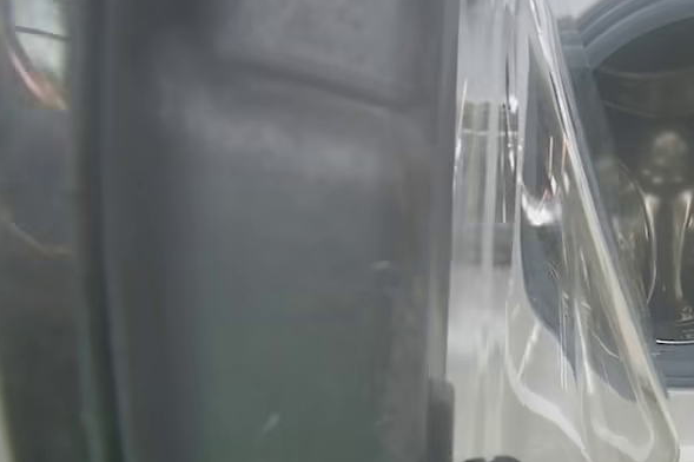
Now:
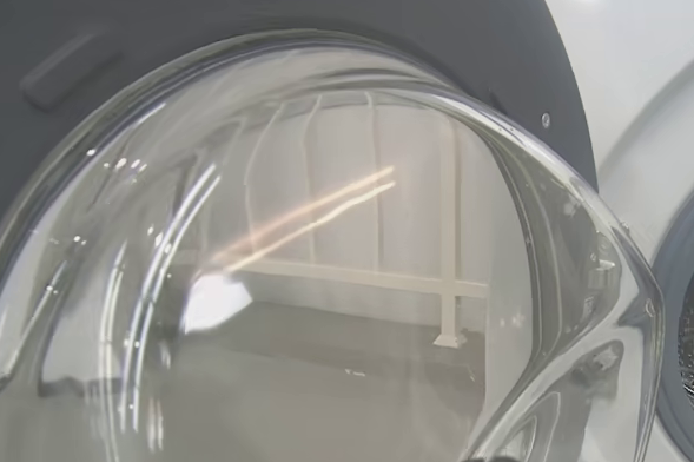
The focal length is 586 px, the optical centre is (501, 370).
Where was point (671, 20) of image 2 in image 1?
out of view
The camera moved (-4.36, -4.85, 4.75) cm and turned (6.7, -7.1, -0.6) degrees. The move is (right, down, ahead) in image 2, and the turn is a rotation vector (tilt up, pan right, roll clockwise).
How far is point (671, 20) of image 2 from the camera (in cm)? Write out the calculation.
Match in image 1: out of view, so can't triangulate
Depth by eye ≈ 34.6 cm
